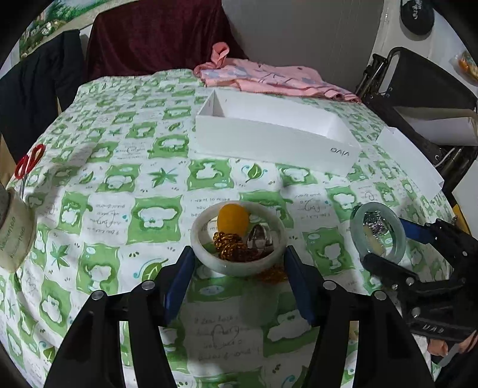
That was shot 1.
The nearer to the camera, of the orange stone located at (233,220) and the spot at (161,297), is the spot at (161,297).
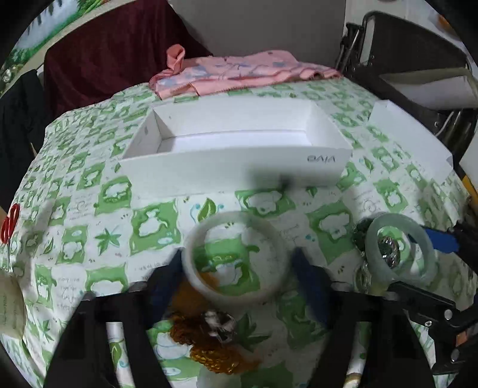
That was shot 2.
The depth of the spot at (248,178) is fourteen centimetres.
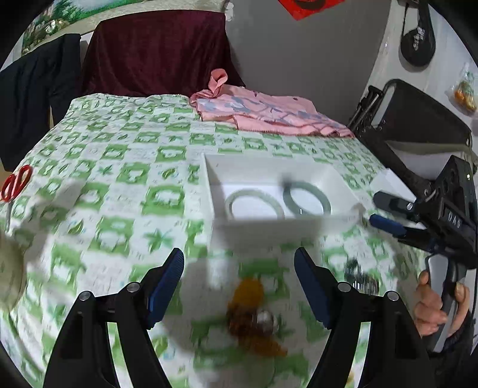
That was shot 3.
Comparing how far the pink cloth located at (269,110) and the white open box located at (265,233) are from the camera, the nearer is the white open box.
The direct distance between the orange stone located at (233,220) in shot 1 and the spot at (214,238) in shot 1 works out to two centimetres.
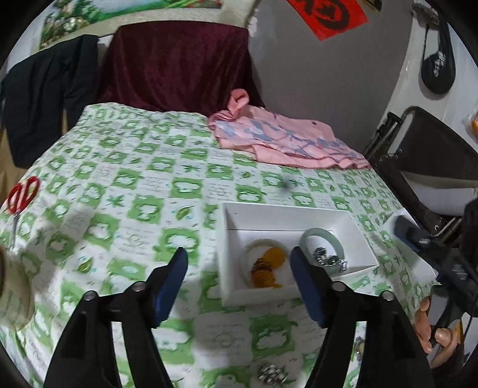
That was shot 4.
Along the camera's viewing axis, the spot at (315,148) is forty-three centimetres out.
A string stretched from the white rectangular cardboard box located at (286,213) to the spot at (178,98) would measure forty-four centimetres.
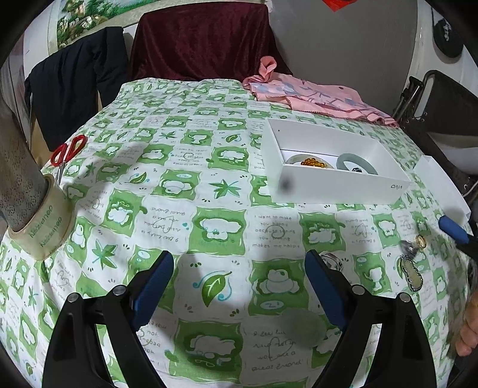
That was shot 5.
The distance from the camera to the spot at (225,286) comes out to twelve centimetres.
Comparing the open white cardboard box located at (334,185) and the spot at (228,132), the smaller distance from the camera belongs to the open white cardboard box located at (334,185).
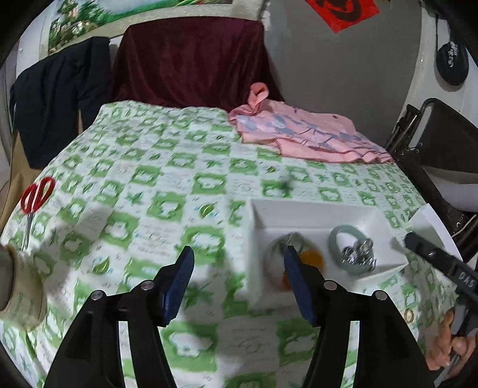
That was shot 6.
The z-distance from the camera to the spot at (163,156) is twenty-seven centimetres.
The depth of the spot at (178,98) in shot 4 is forty-four centimetres.
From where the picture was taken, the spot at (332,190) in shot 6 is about twenty-eight centimetres away.
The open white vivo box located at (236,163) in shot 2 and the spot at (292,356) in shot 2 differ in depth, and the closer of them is the spot at (292,356) in shot 2.
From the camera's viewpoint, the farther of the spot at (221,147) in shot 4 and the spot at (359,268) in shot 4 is the spot at (221,147) in shot 4.
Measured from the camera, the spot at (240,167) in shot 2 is thirteen centimetres away.
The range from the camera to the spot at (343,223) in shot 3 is nineteen centimetres.
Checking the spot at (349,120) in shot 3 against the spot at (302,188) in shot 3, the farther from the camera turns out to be the spot at (349,120) in shot 3.
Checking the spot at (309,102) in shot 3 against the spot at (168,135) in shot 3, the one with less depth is the spot at (168,135) in shot 3.
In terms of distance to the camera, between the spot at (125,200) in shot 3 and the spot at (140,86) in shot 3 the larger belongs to the spot at (140,86) in shot 3.
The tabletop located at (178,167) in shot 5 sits twenty centimetres from the camera.
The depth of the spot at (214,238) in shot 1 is twelve centimetres.
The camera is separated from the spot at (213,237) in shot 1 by twelve centimetres.
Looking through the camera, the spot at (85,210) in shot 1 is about thirteen centimetres away.
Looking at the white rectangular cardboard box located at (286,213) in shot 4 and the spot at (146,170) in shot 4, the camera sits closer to the white rectangular cardboard box located at (286,213) in shot 4.
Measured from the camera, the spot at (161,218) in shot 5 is fifteen centimetres away.
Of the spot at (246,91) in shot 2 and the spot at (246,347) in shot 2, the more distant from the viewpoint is the spot at (246,91) in shot 2.
